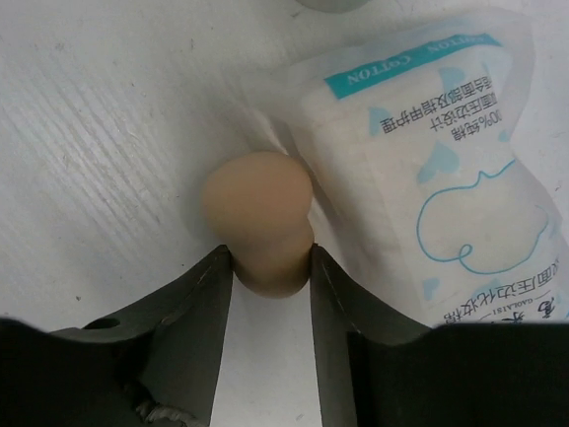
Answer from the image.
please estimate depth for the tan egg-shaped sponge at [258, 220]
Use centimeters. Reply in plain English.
In this image, the depth of the tan egg-shaped sponge at [258, 220] is roughly 12.0 centimeters.

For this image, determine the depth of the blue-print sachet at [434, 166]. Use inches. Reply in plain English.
The depth of the blue-print sachet at [434, 166] is 4.5 inches.

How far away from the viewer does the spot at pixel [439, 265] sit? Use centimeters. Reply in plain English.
The spot at pixel [439, 265] lies at roughly 12.6 centimeters from the camera.

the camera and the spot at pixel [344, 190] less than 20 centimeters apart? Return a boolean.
true

